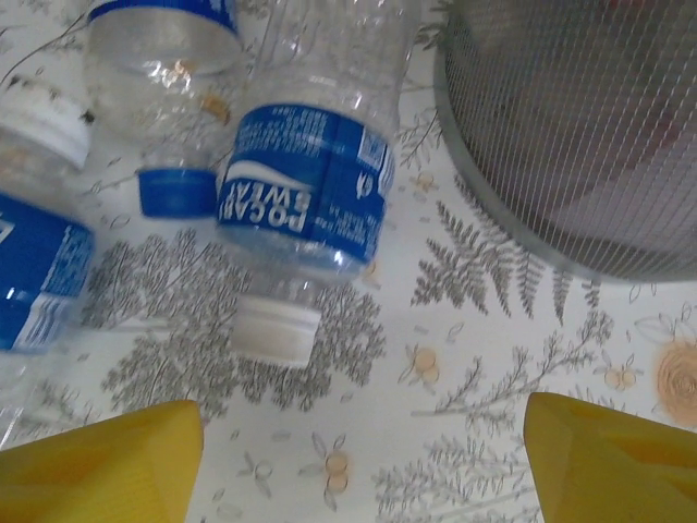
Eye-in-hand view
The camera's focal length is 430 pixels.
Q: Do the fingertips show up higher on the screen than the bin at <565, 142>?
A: No.
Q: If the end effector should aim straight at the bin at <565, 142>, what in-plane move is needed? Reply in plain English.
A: Adjust 7.5 centimetres to the right and 4.4 centimetres up.
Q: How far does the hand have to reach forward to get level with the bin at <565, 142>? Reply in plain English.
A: 8.7 centimetres ahead.
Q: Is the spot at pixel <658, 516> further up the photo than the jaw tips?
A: No.
